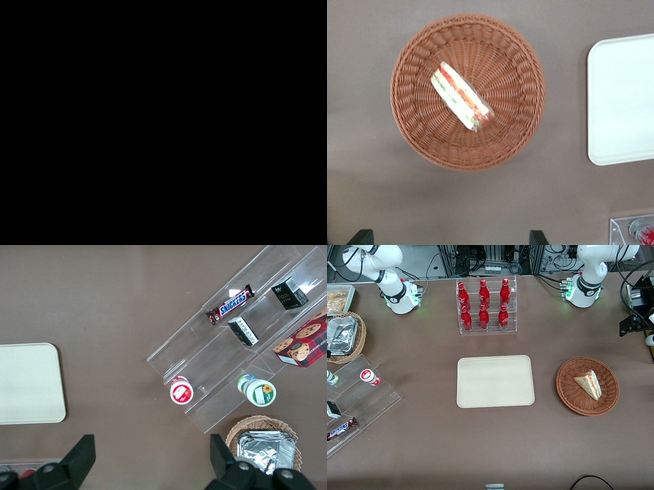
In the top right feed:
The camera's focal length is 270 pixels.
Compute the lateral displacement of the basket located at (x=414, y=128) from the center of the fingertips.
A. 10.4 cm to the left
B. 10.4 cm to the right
A. 10.4 cm to the left
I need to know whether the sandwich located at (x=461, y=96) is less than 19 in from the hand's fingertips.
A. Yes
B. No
A. Yes
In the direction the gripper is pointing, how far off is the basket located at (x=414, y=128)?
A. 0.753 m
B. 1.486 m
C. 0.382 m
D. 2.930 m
C. 0.382 m
